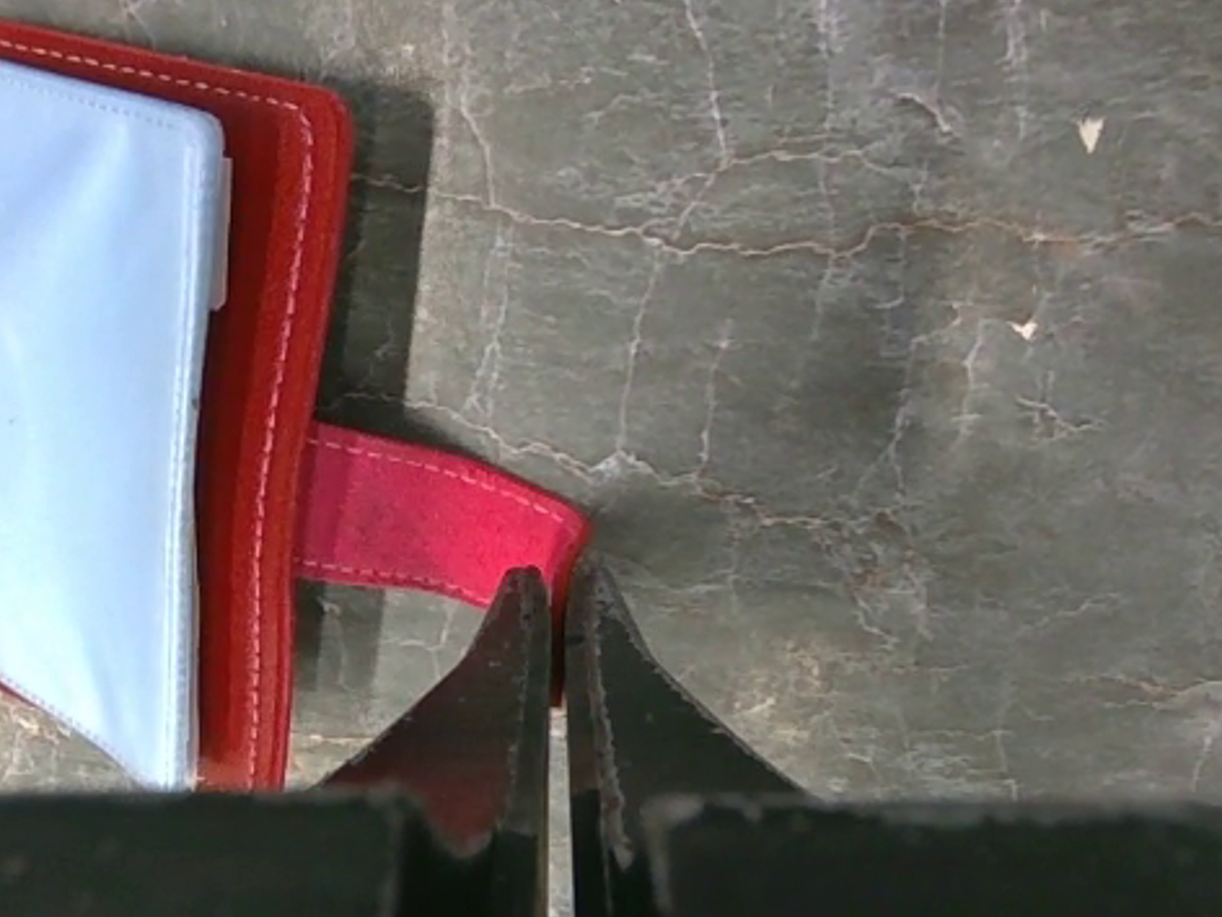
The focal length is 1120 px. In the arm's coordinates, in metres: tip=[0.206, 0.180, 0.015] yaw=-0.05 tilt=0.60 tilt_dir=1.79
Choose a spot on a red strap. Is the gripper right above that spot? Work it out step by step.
Red strap: pixel (415, 519)
Going straight down, the gripper lands at: (575, 561)
Gap right in the image ≈ -0.023 m
Gap up in the image ≈ 0.006 m
Image right, in the arm's axes = (cos(yaw), sin(yaw)) = (cos(-0.05), sin(-0.05)) = (0.999, -0.050)
Image up, in the arm's axes = (-sin(yaw), cos(yaw)) = (0.050, 0.999)
Move = gap right · image right + gap up · image up = -0.023 · (0.999, -0.050) + 0.006 · (0.050, 0.999) = (-0.023, 0.007) m
Target = tip + move = (0.206, 0.180) + (-0.023, 0.007) = (0.183, 0.187) m
Length of the move = √((-0.023)² + 0.007²) = 0.024 m
Lined up (within 0.02 m)? 0.024 ≥ 0.02, so no
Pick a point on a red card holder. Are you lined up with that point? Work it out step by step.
Red card holder: pixel (332, 506)
Going straight down, the gripper lands at: (575, 561)
Gap right in the image ≈ -0.035 m
Gap up in the image ≈ 0.007 m
Image right, in the arm's axes = (cos(yaw), sin(yaw)) = (cos(-0.05), sin(-0.05)) = (0.999, -0.050)
Image up, in the arm's axes = (-sin(yaw), cos(yaw)) = (0.050, 0.999)
Move = gap right · image right + gap up · image up = -0.035 · (0.999, -0.050) + 0.007 · (0.050, 0.999) = (-0.035, 0.009) m
Target = tip + move = (0.206, 0.180) + (-0.035, 0.009) = (0.171, 0.189) m
Length of the move = √((-0.035)² + 0.009²) = 0.036 m
Lined up (within 0.02 m)? 0.036 ≥ 0.02, so no
